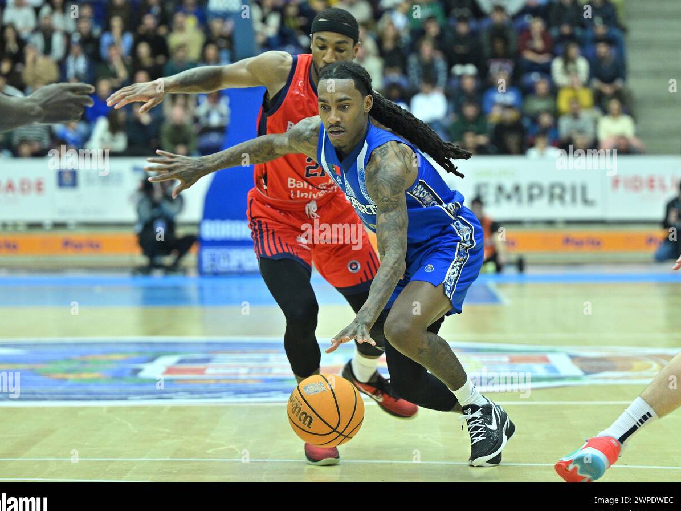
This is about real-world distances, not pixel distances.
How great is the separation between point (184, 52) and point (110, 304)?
8.13 metres

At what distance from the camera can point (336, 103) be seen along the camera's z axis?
4.61 meters

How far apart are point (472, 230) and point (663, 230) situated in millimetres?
12098

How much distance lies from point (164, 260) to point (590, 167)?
7594 mm

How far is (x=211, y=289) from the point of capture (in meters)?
13.6

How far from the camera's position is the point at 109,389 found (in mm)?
6835

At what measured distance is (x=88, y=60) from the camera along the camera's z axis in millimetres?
19195

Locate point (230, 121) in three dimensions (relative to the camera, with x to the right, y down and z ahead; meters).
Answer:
(-1.62, -1.98, 14.05)

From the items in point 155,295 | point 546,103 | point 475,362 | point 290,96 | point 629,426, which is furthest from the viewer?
point 546,103

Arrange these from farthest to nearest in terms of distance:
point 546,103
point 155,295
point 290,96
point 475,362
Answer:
point 546,103, point 155,295, point 475,362, point 290,96

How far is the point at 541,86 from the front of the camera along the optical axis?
18.6 metres

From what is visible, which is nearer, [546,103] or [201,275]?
[201,275]

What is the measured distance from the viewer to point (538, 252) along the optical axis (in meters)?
16.9

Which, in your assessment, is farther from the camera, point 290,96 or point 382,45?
point 382,45

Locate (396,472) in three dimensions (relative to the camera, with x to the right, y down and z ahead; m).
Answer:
(0.28, 1.07, 4.71)

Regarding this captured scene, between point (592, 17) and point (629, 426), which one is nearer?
point (629, 426)

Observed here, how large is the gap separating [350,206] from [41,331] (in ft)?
16.7

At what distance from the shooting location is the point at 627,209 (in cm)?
1654

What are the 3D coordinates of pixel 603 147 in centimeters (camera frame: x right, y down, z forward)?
(475, -194, 1726)

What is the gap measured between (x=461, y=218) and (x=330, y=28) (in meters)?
1.28

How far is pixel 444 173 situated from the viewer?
50.8ft

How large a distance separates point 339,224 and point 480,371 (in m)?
2.22

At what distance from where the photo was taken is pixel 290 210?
18.7 ft
